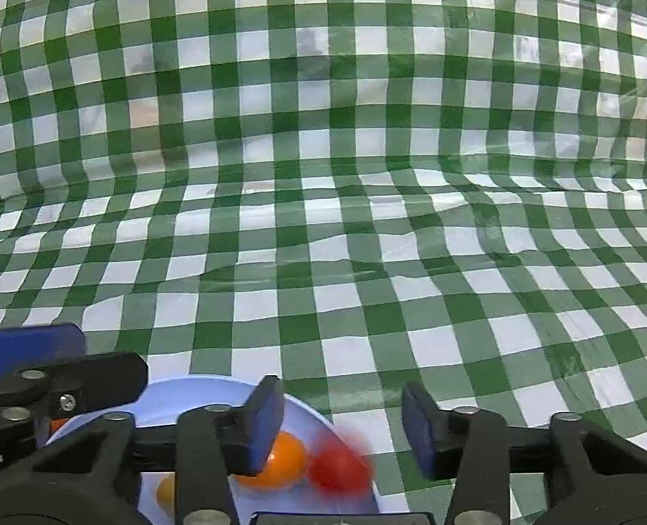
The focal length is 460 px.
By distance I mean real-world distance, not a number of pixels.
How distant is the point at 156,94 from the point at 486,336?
399 mm

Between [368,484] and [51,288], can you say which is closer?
[368,484]

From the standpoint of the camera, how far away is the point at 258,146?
1.598 feet

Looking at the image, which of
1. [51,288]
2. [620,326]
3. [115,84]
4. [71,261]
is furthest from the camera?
[115,84]

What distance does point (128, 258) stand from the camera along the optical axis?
394 millimetres

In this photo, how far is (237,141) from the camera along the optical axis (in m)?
0.481

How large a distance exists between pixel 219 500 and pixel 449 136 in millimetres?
501

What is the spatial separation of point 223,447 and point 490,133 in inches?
19.74

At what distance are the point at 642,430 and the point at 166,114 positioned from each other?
0.518 m

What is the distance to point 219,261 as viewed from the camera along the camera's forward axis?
388mm

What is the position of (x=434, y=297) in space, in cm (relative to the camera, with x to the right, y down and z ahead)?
(8.4, 2.6, 34.2)

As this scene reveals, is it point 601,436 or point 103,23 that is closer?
point 601,436

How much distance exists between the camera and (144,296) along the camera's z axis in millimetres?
344

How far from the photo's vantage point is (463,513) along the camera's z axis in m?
0.057

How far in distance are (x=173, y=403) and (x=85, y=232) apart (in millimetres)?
250

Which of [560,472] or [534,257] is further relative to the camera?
[534,257]

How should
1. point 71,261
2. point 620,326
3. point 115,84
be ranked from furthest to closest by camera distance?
point 115,84, point 71,261, point 620,326

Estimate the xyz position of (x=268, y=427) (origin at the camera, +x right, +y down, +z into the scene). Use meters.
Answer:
(-0.014, 0.040, 0.107)

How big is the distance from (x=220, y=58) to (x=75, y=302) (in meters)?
0.280

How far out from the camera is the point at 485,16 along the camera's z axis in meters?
0.434

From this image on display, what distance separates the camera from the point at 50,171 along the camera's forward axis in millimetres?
454

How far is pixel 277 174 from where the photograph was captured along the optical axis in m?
0.495

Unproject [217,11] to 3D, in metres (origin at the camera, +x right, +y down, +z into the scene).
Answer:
(-0.111, -0.259, 0.415)
